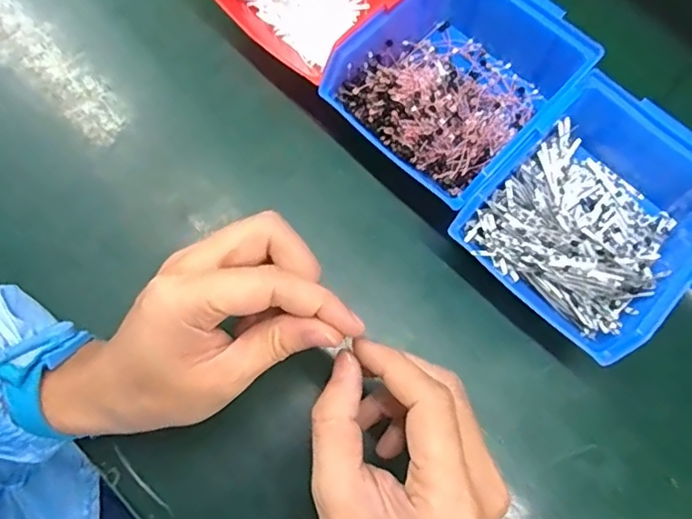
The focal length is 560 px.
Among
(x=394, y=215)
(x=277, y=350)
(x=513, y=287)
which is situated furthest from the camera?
(x=394, y=215)

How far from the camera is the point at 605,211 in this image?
14.80 inches

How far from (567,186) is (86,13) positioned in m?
0.37

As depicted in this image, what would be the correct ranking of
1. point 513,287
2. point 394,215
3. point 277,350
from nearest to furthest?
1. point 277,350
2. point 513,287
3. point 394,215

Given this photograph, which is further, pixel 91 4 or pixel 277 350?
pixel 91 4

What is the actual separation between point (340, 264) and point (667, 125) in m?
0.22

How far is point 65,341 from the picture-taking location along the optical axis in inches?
11.34

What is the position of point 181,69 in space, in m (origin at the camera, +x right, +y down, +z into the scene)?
(-0.120, -0.138, 0.404)

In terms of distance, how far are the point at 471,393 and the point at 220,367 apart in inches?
6.86

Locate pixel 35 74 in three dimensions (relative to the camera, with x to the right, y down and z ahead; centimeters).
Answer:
(-22.2, -13.2, 39.7)

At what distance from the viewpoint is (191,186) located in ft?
1.28

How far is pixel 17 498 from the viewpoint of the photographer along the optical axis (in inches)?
16.78

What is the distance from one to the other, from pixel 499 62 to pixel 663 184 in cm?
14.2

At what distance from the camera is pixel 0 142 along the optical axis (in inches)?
14.93

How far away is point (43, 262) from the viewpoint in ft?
1.20

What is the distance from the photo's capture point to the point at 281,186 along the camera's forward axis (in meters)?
0.40

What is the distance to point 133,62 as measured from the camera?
405 mm

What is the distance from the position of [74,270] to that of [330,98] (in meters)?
0.20

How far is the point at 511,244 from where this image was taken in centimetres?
34.1

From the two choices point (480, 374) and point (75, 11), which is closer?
point (480, 374)

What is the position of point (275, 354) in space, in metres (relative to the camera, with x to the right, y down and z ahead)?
(-0.032, 0.043, 0.253)

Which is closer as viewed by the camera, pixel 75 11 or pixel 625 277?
pixel 625 277

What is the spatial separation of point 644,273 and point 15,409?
36.1 cm
